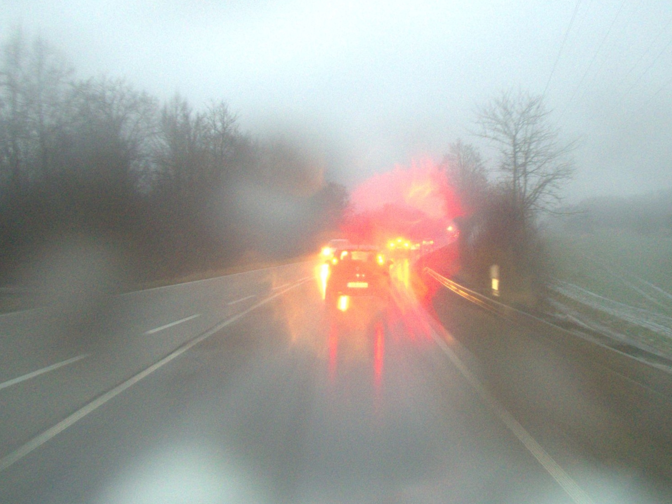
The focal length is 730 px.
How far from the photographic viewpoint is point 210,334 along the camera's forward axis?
40.4 feet

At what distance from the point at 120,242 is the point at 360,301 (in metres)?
16.6

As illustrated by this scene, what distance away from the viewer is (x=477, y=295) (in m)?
13.2

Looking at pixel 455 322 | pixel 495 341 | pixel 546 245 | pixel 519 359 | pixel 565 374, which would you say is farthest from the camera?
pixel 546 245

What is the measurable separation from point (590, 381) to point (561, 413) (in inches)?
80.3

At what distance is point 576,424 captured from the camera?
630 centimetres

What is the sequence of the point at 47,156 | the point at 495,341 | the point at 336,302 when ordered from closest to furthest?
the point at 495,341 → the point at 336,302 → the point at 47,156

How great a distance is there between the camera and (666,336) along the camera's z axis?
31.6 metres

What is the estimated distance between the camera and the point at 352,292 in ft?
56.8

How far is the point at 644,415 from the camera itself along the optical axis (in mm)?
6866

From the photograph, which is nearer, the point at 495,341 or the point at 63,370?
the point at 63,370

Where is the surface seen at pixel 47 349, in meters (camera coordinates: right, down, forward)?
(-4.01, 1.29, 10.37)

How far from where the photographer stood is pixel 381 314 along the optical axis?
17185mm

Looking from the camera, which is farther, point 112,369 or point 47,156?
point 47,156

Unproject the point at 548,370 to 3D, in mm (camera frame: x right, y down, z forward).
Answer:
(2595, 1383, 8884)

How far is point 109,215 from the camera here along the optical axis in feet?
108

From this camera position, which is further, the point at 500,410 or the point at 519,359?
the point at 519,359

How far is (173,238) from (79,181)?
1126 cm

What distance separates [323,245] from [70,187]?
36.6 metres

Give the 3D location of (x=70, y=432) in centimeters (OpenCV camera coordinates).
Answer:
(-216, 140, 608)

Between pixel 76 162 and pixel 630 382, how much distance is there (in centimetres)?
2808

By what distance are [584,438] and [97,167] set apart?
29.1 m

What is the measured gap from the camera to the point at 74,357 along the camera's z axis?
9.56 metres
